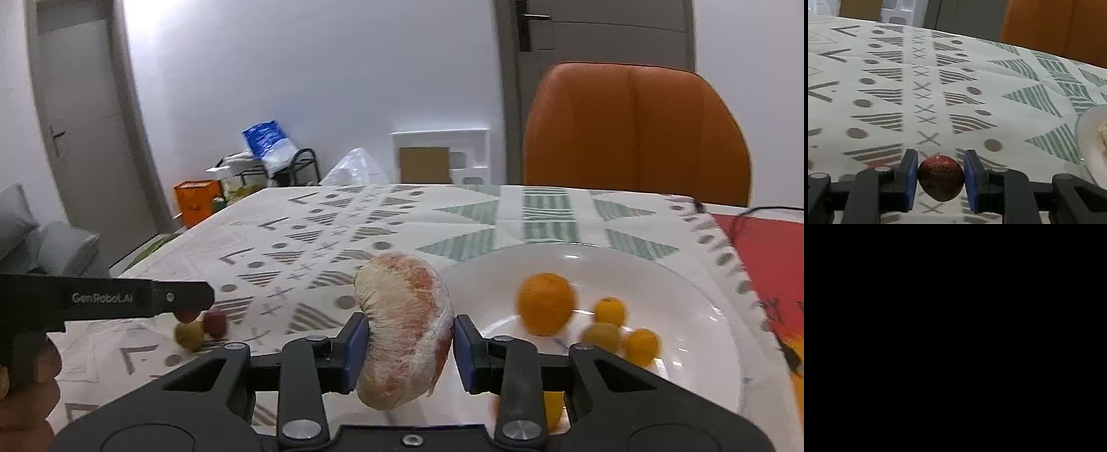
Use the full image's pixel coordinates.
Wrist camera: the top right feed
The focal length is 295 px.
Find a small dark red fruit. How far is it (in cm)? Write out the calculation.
Position in the image: (941, 178)
Edge pixels: (926, 193), (956, 161)
Apparent size = sqrt((956 - 926)^2 + (193 - 161)^2) = 44 px
True size: about 2.0 cm
Distance from the camera = focal length * true size / apparent size = 295 * 2.0 / 44 = 13.4 cm
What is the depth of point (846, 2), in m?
1.57
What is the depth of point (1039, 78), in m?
0.41
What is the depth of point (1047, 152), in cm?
28.0
